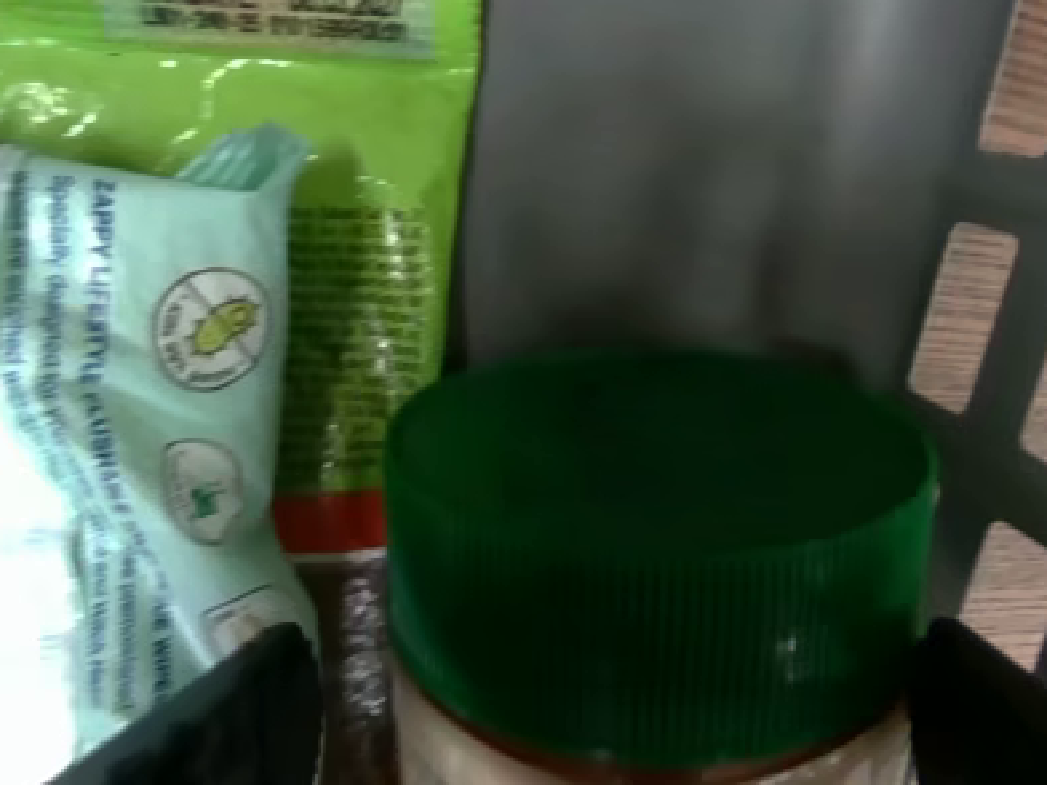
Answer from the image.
Of the green pouch at [92, 20] and the round green lid at [661, 505], the camera is farther from the green pouch.
The width across the round green lid at [661, 505] works out to 5.3cm.
